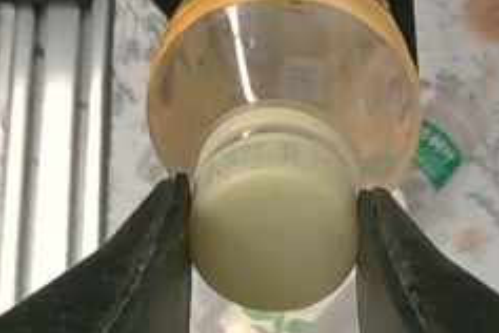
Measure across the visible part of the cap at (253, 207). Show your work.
Physical size ~ 2.8 cm
Edges: (192, 206), (356, 211)
Apparent size = sqrt((356 - 192)**2 + (211 - 206)**2) = 164 px
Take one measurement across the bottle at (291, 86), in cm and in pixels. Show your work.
Physical size ~ 6.0 cm
Edges: (149, 132), (406, 50)
Apparent size = sqrt((406 - 149)**2 + (132 - 50)**2) = 270 px
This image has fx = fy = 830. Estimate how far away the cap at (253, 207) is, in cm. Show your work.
Distance = focal length * physical size / apparent size = 830 * 2.8 / 164 = 14.2 cm
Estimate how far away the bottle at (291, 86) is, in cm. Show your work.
Distance = focal length * physical size / apparent size = 830 * 6.0 / 270 = 18.4 cm
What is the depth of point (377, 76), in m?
0.179
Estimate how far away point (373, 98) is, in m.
0.179
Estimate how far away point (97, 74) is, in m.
0.536
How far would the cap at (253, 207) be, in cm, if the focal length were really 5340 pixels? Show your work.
Distance = focal length * physical size / apparent size = 5340 * 2.8 / 164 = 91.2 cm
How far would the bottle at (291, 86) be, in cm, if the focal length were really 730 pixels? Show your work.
Distance = focal length * physical size / apparent size = 730 * 6.0 / 270 = 16.2 cm
